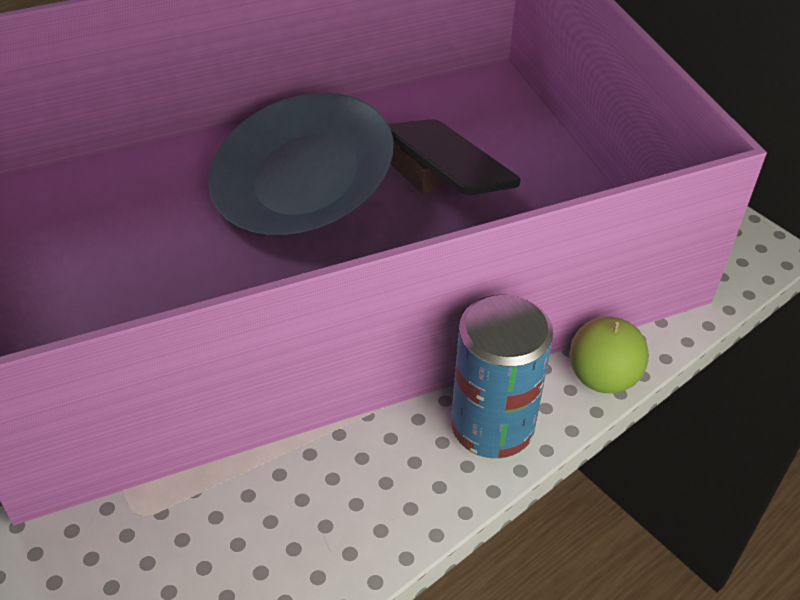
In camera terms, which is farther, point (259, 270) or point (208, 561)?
point (259, 270)

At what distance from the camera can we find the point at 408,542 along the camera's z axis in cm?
72.7

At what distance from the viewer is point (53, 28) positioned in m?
0.899

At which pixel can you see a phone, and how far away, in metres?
[453,157], 0.942 metres

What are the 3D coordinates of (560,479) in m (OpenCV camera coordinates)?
(0.126, 0.141, 0.792)

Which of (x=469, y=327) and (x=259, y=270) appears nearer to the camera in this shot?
(x=469, y=327)

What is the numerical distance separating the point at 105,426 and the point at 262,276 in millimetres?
245

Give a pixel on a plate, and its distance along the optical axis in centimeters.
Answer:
[300, 163], 97.7 centimeters

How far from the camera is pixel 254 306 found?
66.6 cm

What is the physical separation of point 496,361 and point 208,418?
0.214 meters

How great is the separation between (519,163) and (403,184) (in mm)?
121

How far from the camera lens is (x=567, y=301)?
0.802 metres

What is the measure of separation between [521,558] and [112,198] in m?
1.033

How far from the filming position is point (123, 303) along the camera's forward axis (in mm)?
875

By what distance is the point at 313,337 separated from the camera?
28.03 inches

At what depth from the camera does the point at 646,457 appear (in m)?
1.639

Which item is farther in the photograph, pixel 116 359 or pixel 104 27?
pixel 104 27

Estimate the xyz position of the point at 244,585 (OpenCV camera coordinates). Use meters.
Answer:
(-0.108, 0.199, 0.703)

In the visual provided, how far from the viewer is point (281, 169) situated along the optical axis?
97.8 centimetres
